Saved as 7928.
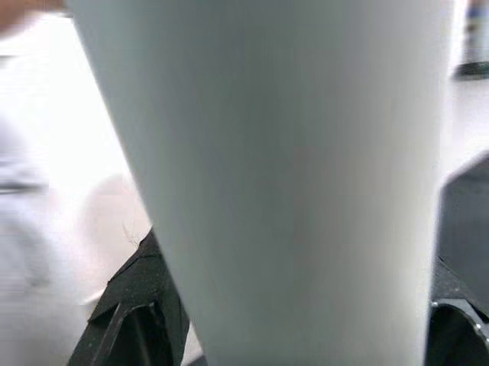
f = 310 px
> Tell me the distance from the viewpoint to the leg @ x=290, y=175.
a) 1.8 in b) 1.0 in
a) 1.8 in
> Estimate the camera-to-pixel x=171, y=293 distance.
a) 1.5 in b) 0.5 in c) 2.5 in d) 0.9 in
c) 2.5 in
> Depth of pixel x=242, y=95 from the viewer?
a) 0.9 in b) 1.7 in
b) 1.7 in
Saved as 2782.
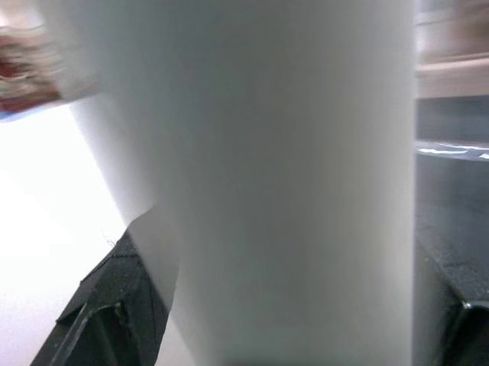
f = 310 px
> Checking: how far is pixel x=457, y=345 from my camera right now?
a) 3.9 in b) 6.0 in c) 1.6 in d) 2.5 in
d) 2.5 in
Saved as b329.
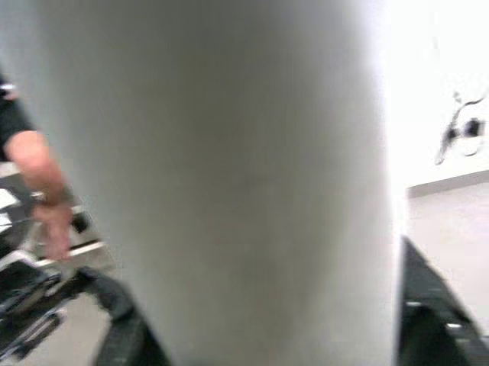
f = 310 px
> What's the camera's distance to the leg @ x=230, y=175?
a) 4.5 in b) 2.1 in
b) 2.1 in
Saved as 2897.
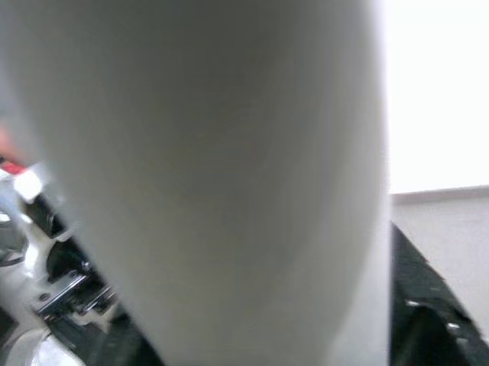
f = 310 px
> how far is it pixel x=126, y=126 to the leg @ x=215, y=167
0.7 in
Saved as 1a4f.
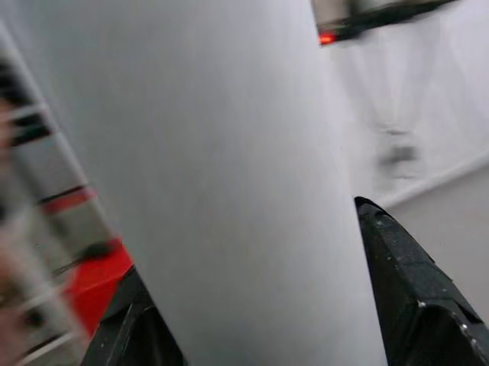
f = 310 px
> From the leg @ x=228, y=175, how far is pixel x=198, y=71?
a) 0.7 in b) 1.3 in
a) 0.7 in
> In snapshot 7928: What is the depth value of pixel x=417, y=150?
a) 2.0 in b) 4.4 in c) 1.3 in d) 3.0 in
a) 2.0 in
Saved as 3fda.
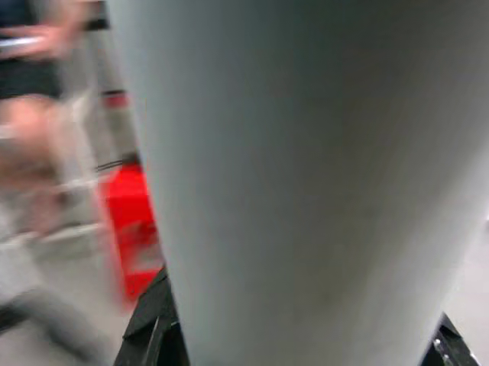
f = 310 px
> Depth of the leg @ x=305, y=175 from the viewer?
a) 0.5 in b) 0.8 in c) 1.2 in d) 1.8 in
d) 1.8 in
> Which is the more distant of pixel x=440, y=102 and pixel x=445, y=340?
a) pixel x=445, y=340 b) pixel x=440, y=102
a) pixel x=445, y=340
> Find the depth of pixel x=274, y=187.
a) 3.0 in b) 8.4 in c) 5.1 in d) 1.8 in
d) 1.8 in
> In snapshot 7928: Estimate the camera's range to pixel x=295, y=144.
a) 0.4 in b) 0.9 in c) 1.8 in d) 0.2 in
c) 1.8 in
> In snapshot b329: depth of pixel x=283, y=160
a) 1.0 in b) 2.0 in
b) 2.0 in
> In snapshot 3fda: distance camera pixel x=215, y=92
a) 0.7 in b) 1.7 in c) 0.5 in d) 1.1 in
b) 1.7 in
